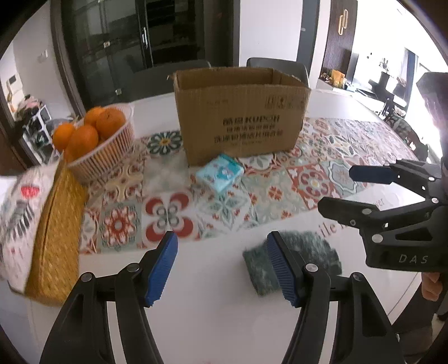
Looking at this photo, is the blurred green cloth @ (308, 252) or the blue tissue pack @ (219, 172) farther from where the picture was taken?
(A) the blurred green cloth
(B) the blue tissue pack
B

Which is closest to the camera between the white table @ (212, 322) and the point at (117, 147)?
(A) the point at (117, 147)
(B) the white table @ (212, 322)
B

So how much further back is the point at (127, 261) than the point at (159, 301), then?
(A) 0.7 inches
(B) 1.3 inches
B

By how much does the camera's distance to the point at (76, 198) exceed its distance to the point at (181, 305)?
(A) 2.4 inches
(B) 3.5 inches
A

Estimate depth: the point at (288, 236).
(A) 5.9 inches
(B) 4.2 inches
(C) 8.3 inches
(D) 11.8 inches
C

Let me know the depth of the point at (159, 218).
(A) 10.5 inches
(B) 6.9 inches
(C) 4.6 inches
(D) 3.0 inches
A

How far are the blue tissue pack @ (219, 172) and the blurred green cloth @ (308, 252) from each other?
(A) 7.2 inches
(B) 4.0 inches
A

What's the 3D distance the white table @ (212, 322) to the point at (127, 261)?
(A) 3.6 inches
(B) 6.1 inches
B

